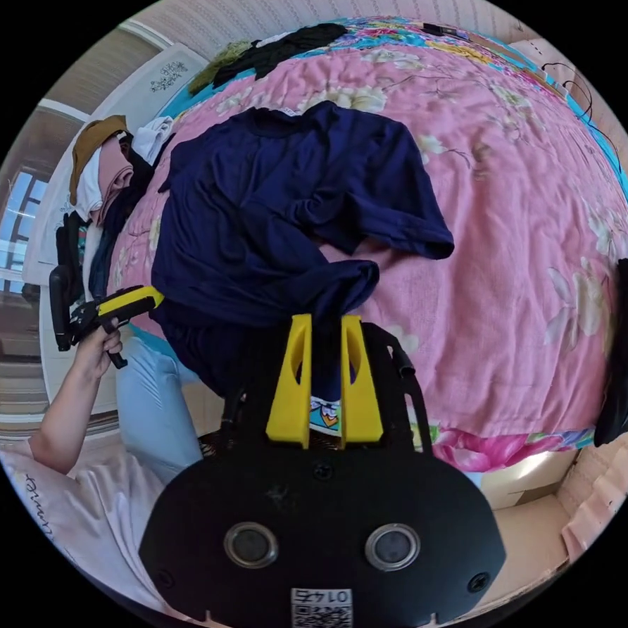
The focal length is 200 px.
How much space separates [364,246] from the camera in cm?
17.5

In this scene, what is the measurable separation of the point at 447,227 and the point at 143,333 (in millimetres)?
627

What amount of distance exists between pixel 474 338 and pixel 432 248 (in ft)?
0.274

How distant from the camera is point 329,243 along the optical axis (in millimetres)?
182

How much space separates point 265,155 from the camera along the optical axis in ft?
0.748

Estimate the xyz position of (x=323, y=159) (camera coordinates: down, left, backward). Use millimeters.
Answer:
(-181, -10, -191)

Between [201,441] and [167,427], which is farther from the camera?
[201,441]

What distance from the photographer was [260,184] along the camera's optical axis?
21.6 centimetres

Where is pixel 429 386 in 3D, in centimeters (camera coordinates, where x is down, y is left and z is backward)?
(6.3, -10.2, -14.9)

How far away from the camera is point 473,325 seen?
13.3cm

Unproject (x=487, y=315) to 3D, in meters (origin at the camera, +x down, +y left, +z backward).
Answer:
(0.001, -0.144, -0.126)

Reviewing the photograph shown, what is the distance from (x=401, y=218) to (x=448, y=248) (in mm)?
46

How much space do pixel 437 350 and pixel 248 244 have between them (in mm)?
223

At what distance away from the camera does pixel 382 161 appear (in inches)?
6.28

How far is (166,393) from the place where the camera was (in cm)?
36.4

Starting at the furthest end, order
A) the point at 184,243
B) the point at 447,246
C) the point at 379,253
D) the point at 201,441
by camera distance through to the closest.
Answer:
the point at 201,441, the point at 184,243, the point at 379,253, the point at 447,246

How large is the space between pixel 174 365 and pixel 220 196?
44.4 cm

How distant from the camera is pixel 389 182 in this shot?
0.157 m

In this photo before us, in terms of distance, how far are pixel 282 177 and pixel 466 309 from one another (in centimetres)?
24.2

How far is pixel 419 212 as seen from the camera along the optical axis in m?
0.144

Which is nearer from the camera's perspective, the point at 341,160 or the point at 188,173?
the point at 341,160

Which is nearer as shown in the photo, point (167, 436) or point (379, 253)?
point (379, 253)

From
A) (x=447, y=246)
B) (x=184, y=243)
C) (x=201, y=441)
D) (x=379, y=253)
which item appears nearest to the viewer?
(x=447, y=246)
